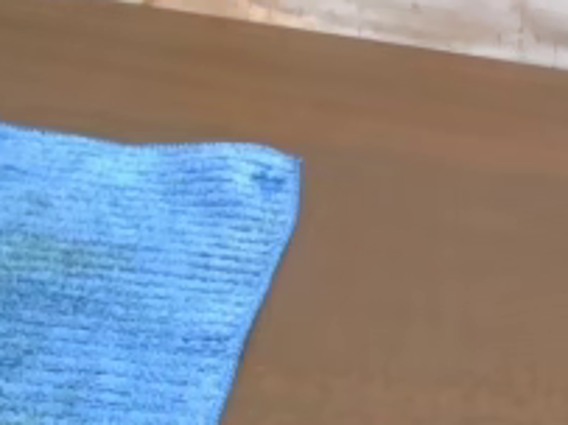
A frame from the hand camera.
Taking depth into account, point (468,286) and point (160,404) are 14.2 centimeters apart.
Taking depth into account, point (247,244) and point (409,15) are 25.8 centimeters apart.
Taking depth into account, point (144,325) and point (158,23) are 28.4 centimeters apart.
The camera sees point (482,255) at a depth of 41.3 centimeters.
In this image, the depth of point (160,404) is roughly 32.8 centimeters.
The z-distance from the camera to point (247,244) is 40.6 centimeters.
